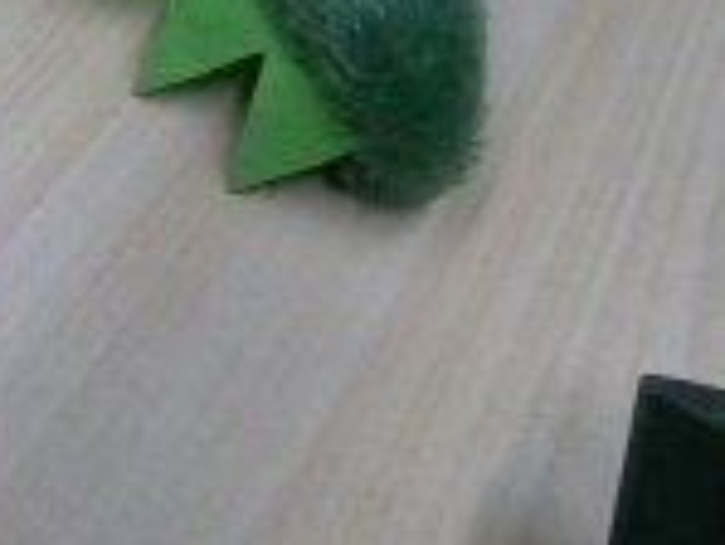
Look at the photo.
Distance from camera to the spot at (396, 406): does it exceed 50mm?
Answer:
yes
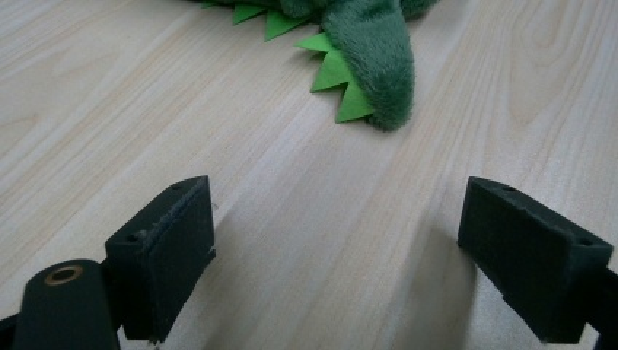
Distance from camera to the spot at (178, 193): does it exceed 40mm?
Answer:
yes
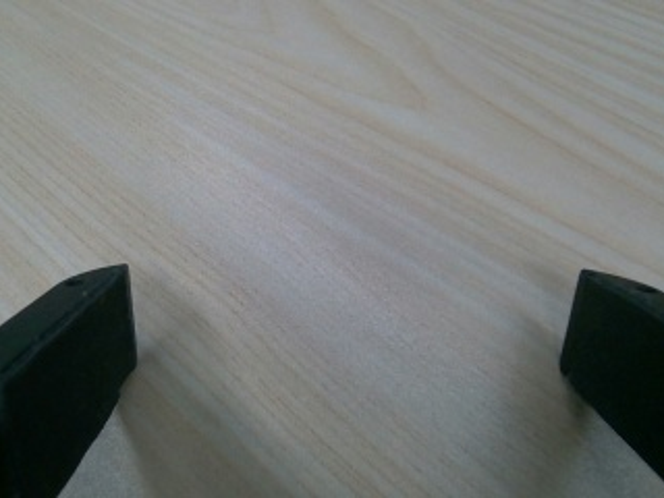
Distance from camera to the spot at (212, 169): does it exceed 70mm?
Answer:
yes
